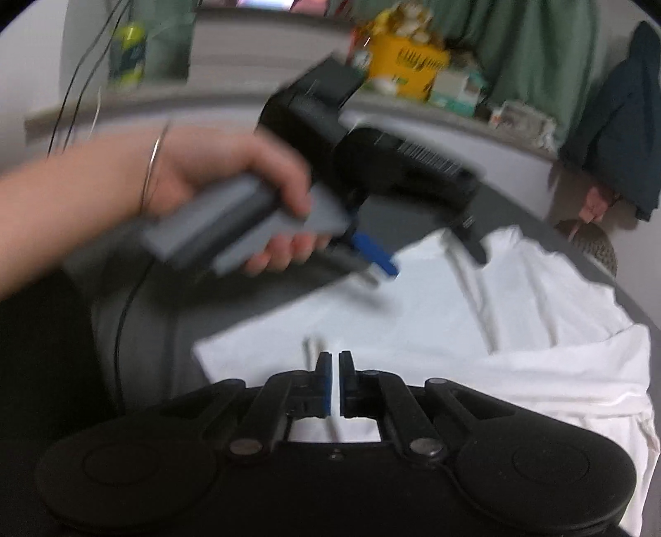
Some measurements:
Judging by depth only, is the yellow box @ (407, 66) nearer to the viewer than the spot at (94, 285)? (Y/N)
N.
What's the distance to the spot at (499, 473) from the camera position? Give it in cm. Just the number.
4.6
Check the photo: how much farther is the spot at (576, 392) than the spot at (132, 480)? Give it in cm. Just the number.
21.9
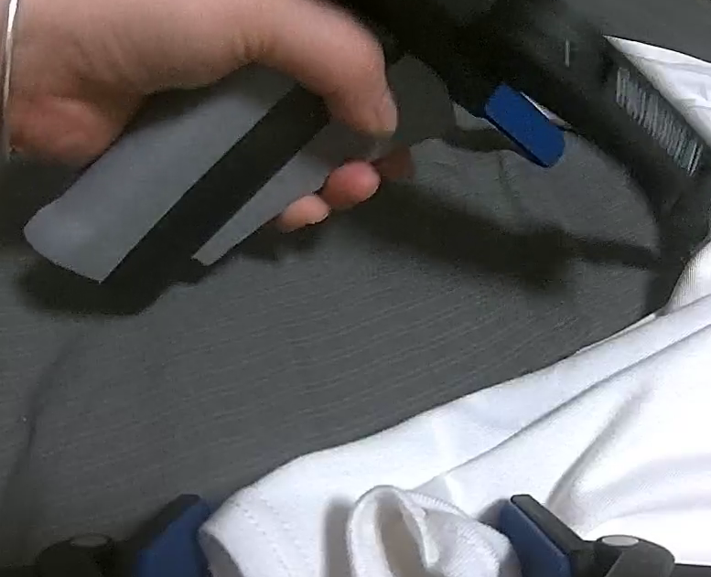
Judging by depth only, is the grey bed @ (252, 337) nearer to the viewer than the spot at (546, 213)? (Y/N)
Y.
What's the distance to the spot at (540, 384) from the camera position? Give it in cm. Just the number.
19.2
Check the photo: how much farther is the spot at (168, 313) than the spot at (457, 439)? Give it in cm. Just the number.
3.0
